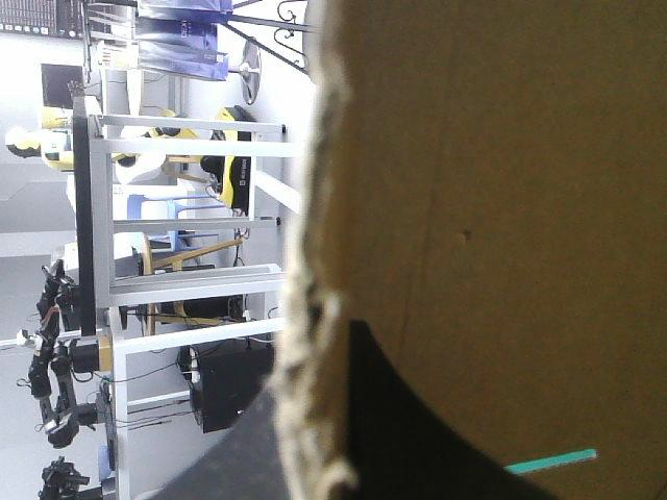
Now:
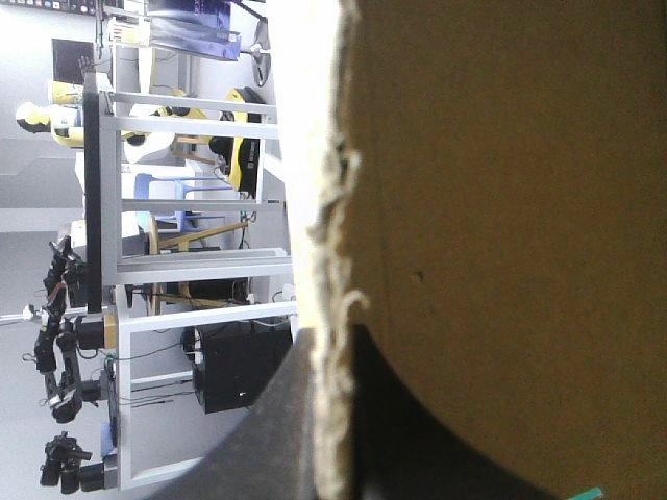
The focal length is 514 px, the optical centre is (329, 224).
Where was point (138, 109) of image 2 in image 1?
[128, 131]
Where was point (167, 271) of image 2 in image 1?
[161, 291]
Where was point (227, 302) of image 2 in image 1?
[223, 320]
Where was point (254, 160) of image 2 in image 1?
[246, 178]
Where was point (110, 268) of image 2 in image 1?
[104, 290]
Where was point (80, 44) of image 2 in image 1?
[69, 68]
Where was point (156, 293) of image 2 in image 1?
[151, 313]
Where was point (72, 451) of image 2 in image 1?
[70, 476]
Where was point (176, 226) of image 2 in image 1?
[170, 245]
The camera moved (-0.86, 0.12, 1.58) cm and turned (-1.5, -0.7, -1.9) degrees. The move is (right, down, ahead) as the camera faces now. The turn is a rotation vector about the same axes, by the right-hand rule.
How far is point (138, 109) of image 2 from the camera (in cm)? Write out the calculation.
Match in image 1: (128, 131)
Lens distortion: small
Corrected for the turn = (128, 131) rotated by (1.5, 0.7, 1.9) degrees = (138, 111)
Disparity in y = 111 - 109 = 2 px, too small to triangulate
Depth: about 293.6 cm
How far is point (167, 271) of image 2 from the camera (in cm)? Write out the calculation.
Match in image 1: (161, 291)
Lens distortion: small
Corrected for the turn = (161, 291) rotated by (1.5, 0.7, 1.9) degrees = (167, 272)
Disparity in y = 272 - 271 = 1 px, too small to triangulate
Depth: about 202.2 cm
